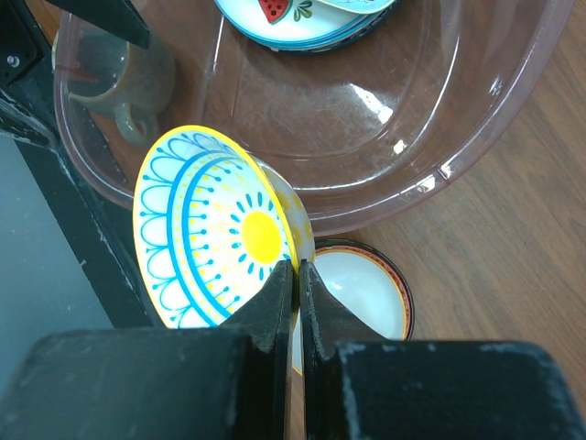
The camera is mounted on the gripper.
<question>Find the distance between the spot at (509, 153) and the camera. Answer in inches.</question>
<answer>approx. 13.4 inches</answer>
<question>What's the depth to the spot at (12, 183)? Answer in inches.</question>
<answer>approx. 18.6 inches</answer>
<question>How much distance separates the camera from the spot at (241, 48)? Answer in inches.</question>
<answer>approx. 15.6 inches</answer>
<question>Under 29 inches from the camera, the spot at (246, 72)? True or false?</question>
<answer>true</answer>
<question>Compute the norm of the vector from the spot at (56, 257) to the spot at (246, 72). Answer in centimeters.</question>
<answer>approx. 33.6 centimeters</answer>
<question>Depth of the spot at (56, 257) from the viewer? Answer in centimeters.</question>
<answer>approx. 45.9 centimeters</answer>
